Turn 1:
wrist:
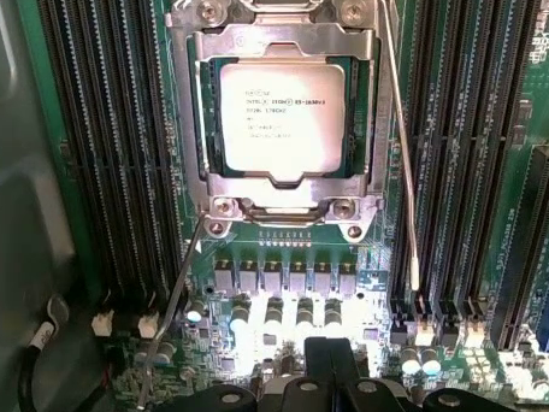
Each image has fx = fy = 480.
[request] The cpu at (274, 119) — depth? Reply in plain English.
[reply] It's 16.7cm away.
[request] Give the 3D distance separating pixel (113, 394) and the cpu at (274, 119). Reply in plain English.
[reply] It's about 17.5cm.
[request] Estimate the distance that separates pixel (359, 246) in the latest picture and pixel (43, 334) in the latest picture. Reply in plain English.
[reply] Roughly 13.3cm in a straight line.
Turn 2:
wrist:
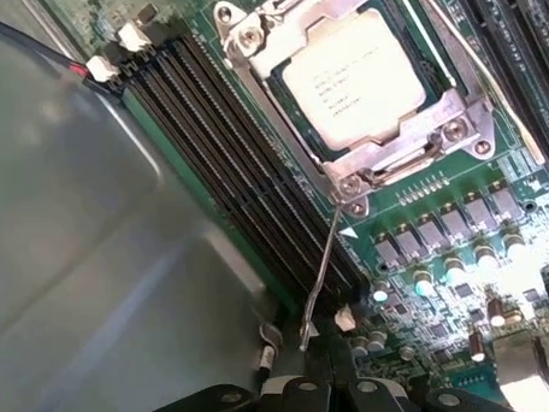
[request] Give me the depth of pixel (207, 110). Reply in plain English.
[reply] Roughly 19.7cm from the viewpoint.
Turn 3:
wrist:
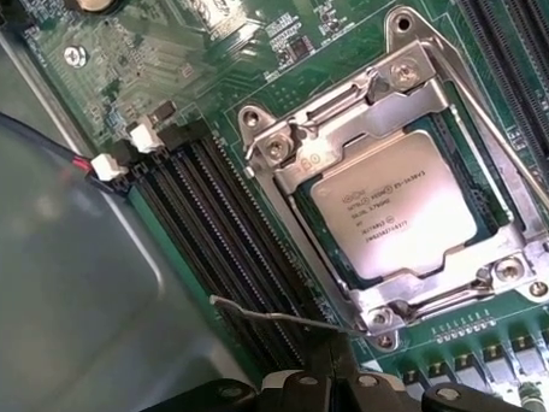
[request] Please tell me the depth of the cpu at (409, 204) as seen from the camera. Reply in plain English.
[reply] I'd say 14.8cm.
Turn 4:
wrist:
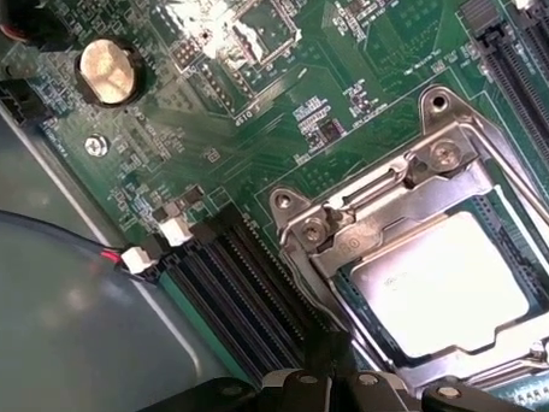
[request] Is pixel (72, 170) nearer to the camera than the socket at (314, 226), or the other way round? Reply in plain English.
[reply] Should be the socket at (314, 226).
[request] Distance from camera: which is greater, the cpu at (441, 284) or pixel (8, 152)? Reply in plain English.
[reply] The farther one is pixel (8, 152).
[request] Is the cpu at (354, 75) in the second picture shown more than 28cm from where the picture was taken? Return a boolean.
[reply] False
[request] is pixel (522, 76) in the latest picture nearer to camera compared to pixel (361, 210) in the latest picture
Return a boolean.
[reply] True
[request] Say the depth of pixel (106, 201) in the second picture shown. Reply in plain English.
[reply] Depth: 18.5cm.
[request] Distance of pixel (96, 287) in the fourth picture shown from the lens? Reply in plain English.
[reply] Roughly 16.5cm from the viewpoint.
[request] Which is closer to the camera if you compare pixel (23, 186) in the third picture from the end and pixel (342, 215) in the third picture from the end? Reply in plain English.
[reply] Pixel (23, 186) in the third picture from the end is closer.
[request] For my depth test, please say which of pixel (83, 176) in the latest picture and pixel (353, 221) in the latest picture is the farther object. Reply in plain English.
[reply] That would be pixel (83, 176) in the latest picture.
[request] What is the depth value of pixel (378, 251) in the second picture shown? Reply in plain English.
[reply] About 21.1cm.
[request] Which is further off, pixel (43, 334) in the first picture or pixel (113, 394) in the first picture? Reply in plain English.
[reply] Pixel (113, 394) in the first picture is further away.
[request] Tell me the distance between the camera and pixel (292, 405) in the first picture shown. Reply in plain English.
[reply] 9.9cm or so.
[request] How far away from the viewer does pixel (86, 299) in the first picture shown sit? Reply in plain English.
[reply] Around 21.6cm.
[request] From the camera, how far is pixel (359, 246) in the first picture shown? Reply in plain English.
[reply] About 19.5cm from the camera.
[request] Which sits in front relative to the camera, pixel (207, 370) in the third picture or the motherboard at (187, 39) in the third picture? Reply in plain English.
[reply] I'd say the motherboard at (187, 39) in the third picture.
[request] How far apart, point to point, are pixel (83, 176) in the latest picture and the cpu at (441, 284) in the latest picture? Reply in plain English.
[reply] approx 13.2cm
